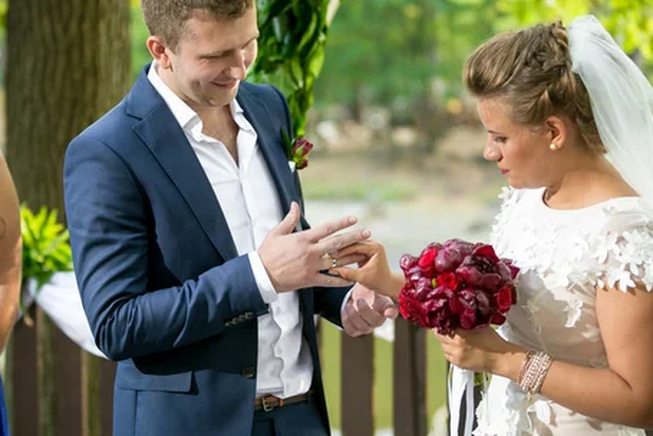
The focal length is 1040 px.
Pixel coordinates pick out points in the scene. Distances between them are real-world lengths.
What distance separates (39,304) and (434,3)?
21145mm

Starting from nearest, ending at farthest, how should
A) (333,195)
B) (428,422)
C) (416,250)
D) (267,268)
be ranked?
(267,268)
(428,422)
(416,250)
(333,195)

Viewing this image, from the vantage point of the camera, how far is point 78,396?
4279 millimetres

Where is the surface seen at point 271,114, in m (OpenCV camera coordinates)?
(-0.15, -0.28, 2.76)

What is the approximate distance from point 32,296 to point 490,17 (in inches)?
826

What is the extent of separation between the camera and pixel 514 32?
8.25ft

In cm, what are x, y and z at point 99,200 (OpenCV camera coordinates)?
(-51, -4, 235)

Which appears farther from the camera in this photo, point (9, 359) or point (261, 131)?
point (9, 359)

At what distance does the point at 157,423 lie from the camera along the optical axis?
243 centimetres

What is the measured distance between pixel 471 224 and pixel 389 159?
444 centimetres

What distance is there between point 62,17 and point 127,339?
3.21 m

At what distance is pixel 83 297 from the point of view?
7.87ft

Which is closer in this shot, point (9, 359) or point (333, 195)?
point (9, 359)

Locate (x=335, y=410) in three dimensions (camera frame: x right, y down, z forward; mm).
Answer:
(66, 1478, 7958)

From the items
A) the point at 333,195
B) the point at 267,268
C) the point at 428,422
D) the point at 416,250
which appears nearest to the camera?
the point at 267,268

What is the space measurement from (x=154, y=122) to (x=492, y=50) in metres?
0.82

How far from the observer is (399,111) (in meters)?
27.6

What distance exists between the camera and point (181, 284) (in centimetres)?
243

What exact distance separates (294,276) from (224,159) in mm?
408

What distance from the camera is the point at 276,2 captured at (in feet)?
13.3

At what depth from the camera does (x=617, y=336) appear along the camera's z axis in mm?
2260

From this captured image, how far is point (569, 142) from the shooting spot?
2.42 metres

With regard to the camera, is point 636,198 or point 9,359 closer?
point 636,198
